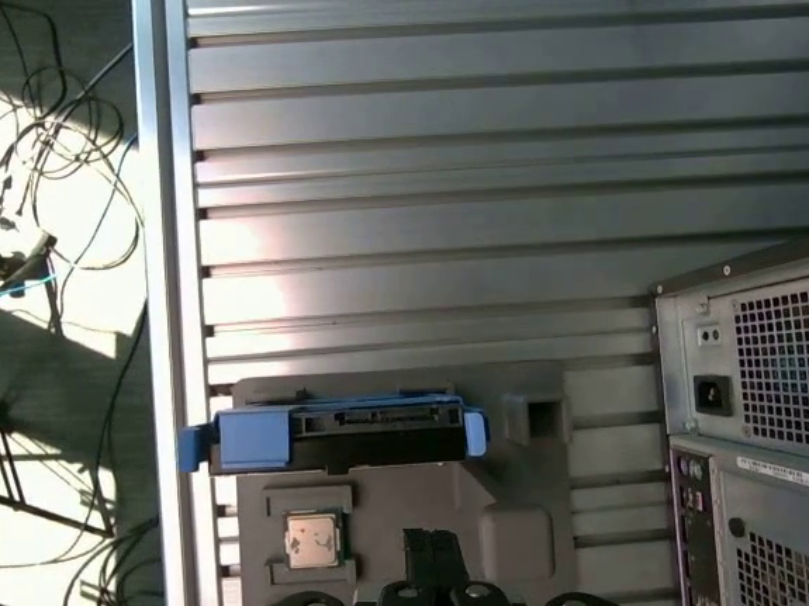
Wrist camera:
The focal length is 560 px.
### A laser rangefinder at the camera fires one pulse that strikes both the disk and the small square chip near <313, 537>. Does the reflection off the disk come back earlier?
yes

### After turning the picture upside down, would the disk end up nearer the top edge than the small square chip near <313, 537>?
no

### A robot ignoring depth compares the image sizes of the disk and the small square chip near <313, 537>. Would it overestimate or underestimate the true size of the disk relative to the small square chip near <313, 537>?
overestimate

